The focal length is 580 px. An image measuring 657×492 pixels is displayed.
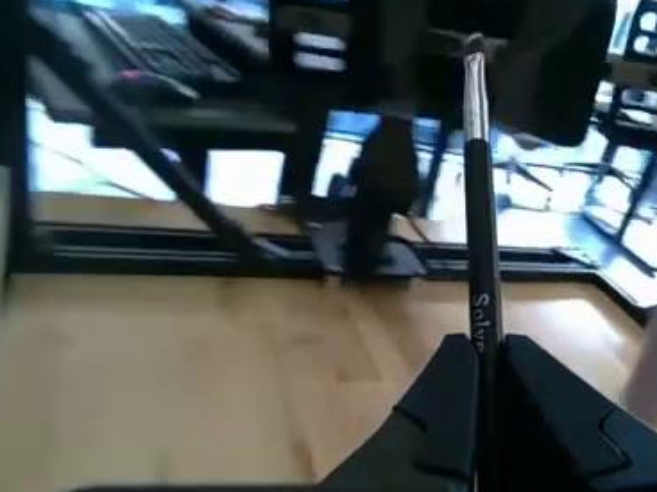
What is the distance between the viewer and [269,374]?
537mm

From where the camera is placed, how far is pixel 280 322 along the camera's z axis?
1.999ft

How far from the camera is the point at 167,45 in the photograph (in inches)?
45.00

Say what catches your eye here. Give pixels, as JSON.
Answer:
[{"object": "brush", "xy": [475, 203]}]

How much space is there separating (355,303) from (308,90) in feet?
1.406

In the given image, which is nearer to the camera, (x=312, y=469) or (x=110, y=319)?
(x=312, y=469)

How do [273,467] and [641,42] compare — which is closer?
[641,42]

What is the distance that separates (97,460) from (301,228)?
0.416 metres

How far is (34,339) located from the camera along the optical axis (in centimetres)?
53.4

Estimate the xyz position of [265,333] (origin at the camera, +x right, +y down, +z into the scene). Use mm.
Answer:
(-58, 87, 590)

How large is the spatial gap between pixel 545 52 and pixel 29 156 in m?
0.491

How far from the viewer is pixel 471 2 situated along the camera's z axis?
227 mm

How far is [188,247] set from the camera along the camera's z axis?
2.217 feet

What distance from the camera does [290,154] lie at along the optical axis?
102.3 centimetres

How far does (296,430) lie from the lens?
0.481m

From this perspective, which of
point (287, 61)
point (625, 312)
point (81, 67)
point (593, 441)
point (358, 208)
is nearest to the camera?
point (593, 441)

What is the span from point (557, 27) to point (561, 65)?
13mm

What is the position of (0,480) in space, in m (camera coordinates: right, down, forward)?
(-0.204, 0.149, 0.408)
